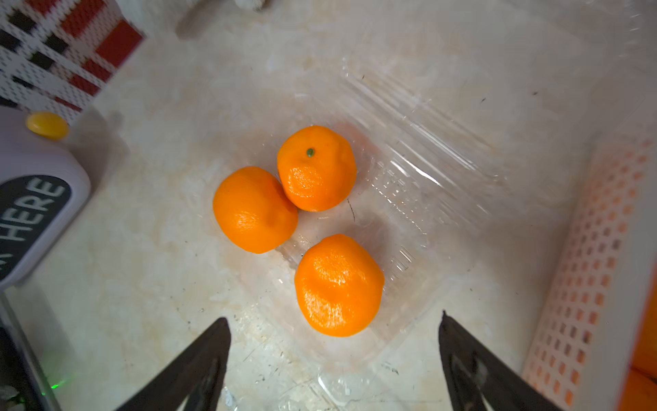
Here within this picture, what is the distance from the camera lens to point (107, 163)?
319 mm

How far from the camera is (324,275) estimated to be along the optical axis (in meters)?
0.18

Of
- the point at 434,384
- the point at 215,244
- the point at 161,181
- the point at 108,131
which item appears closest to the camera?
the point at 434,384

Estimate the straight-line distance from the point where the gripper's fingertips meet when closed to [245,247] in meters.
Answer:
0.13

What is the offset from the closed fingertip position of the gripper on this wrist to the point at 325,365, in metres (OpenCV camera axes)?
(-0.005, 0.095, 0.124)

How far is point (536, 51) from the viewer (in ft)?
0.79

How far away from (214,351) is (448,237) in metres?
0.21

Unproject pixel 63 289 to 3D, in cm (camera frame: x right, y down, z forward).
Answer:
(-34.0, 10.4, 29.3)

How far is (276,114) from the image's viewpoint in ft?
0.93

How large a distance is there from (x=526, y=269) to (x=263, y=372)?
262 mm

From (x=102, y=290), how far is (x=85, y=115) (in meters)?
0.25

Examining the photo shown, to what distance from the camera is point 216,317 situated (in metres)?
0.25

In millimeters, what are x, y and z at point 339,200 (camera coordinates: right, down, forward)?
(9, -2, 212)

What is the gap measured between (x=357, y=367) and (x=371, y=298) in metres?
0.08

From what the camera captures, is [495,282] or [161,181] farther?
[161,181]

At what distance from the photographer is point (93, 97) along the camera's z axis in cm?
35.5

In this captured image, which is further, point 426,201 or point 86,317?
point 86,317

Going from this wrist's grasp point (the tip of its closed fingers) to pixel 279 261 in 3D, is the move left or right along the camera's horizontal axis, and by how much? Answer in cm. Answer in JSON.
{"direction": "left", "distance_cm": 5.5}

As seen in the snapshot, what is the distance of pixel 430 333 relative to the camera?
0.21 metres

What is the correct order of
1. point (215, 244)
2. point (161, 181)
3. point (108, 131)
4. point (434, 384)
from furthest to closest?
point (108, 131), point (161, 181), point (215, 244), point (434, 384)

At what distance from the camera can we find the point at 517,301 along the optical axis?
0.658ft

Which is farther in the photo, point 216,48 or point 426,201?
point 216,48

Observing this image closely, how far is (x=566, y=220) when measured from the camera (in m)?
0.20

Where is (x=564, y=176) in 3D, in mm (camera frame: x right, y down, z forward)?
(217, -22, 212)

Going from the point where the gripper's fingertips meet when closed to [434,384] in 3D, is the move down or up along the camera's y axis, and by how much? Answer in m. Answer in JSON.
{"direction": "down", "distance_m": 0.097}

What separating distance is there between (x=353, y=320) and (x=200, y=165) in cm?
25.0

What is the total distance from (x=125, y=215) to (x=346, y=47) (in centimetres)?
34.5
